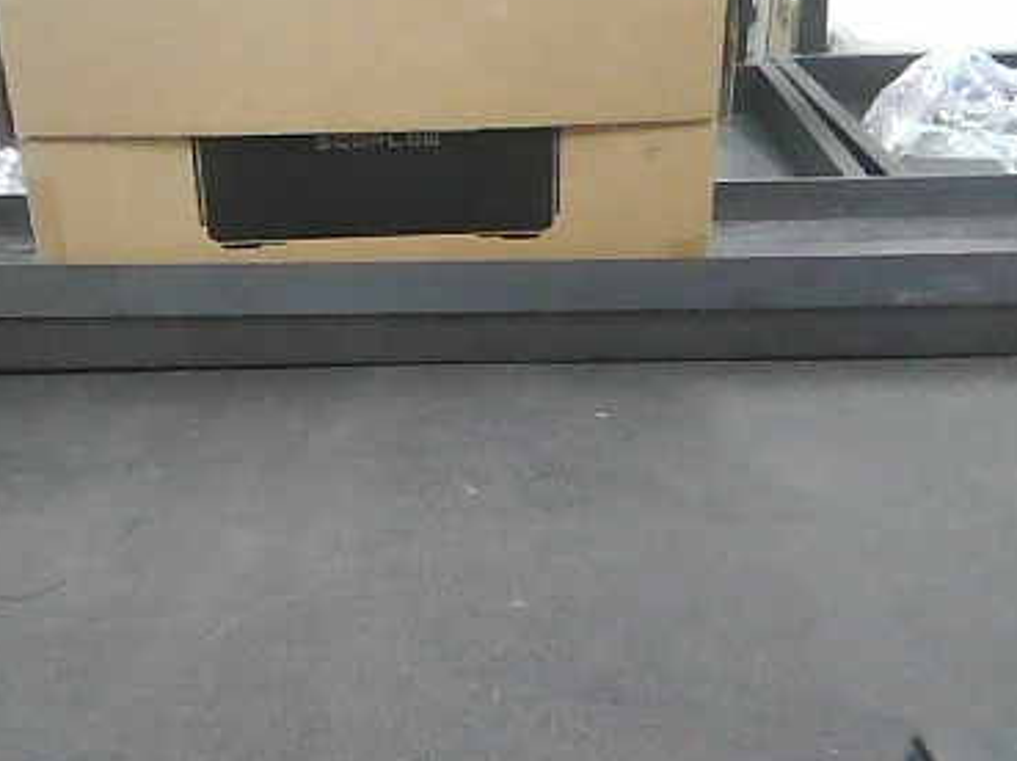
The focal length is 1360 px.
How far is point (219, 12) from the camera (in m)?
0.85
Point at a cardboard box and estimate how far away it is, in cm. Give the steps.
Pixel: (263, 64)
Edges: (5, 70), (721, 62)
Apparent size = sqrt((721 - 5)**2 + (70 - 62)**2) = 716 px
Physical size ~ 45.2 cm
Depth = focal length * physical size / apparent size = 1360 * 45.2 / 716 = 85.9 cm
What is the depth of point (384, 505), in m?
0.78
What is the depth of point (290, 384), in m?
0.92
